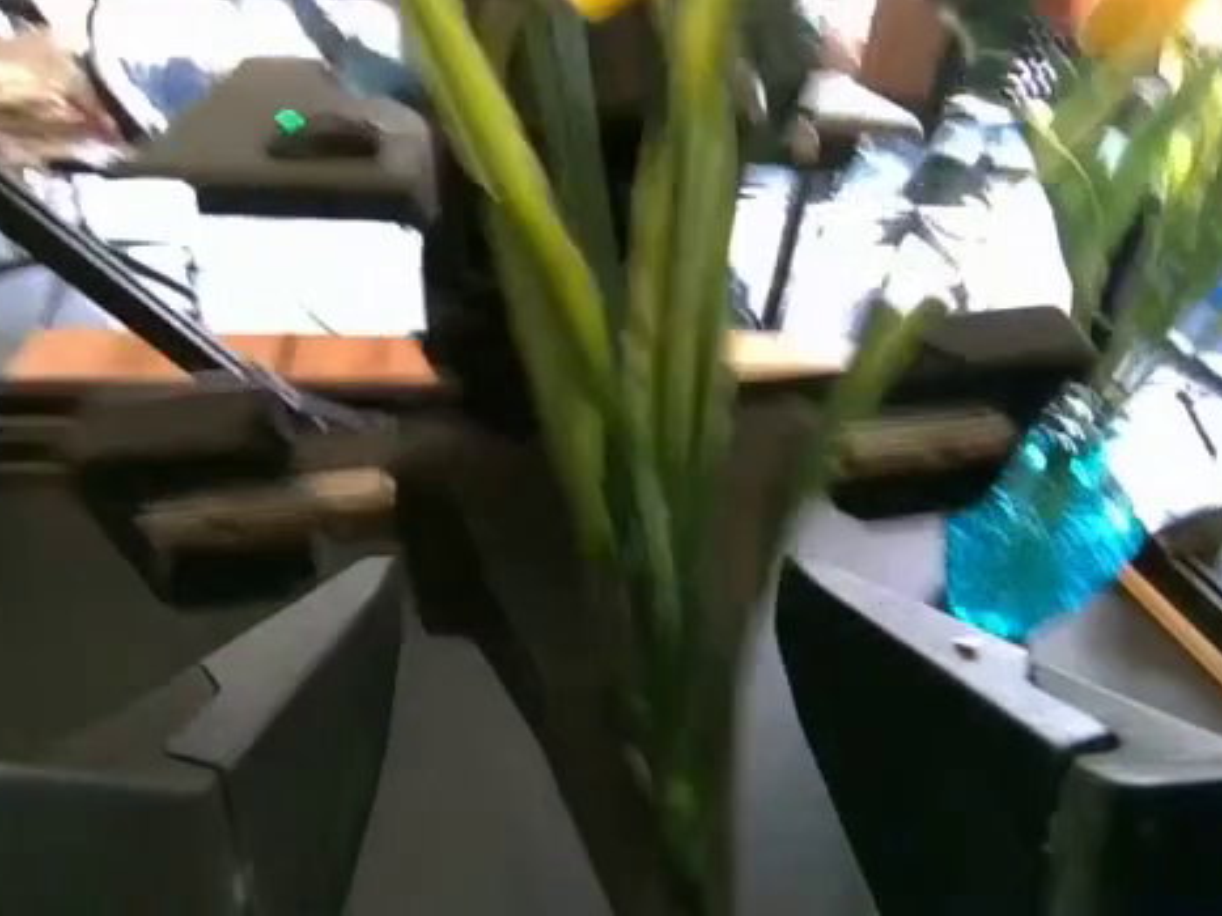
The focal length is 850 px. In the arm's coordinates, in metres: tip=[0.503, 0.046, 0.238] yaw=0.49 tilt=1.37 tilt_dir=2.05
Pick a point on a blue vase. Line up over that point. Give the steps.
Blue vase: pixel (1047, 537)
Where the gripper would land: (581, 729)
Offset right in the image ≈ 0.252 m
Offset up in the image ≈ 0.239 m
Image right, in the arm's axes = (cos(yaw), sin(yaw)) = (cos(0.49), sin(0.49)) = (0.882, 0.471)
Image up, in the arm's axes = (-sin(yaw), cos(yaw)) = (-0.471, 0.882)
Move = offset right × image right + offset up × image up = 0.252 × (0.882, 0.471) + 0.239 × (-0.471, 0.882) = (0.110, 0.329) m
Target = tip + move = (0.503, 0.046) + (0.110, 0.329) = (0.613, 0.375) m
Length of the move = √(0.110² + 0.329²) = 0.347 m
Lined up to begin with (within 0.02 m)? 0.347 ≥ 0.02, so no
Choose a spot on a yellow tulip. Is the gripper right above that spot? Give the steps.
Yellow tulip: pixel (1160, 14)
Where the gripper would land: (581, 729)
Offset right in the image ≈ 0.212 m
Offset up in the image ≈ 0.252 m
Image right, in the arm's axes = (cos(yaw), sin(yaw)) = (cos(0.49), sin(0.49)) = (0.882, 0.471)
Image up, in the arm's axes = (-sin(yaw), cos(yaw)) = (-0.471, 0.882)
Move = offset right × image right + offset up × image up = 0.212 × (0.882, 0.471) + 0.252 × (-0.471, 0.882) = (0.068, 0.322) m
Target = tip + move = (0.503, 0.046) + (0.068, 0.322) = (0.571, 0.368) m
Length of the move = √(0.068² + 0.322²) = 0.329 m
Lined up (within 0.02 m)? 0.329 ≥ 0.02, so no
